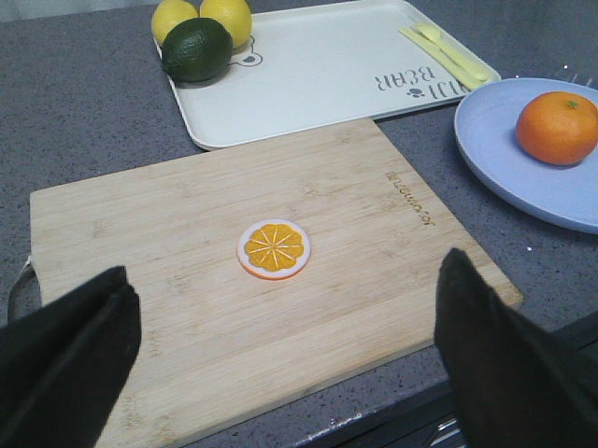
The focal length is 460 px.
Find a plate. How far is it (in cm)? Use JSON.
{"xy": [559, 195], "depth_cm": 42.6}
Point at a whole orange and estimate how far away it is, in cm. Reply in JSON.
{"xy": [557, 123], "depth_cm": 42.3}
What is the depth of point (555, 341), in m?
0.08
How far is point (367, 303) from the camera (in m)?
0.33
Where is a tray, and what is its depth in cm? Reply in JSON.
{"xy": [324, 64], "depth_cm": 57.6}
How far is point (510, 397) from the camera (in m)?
0.08
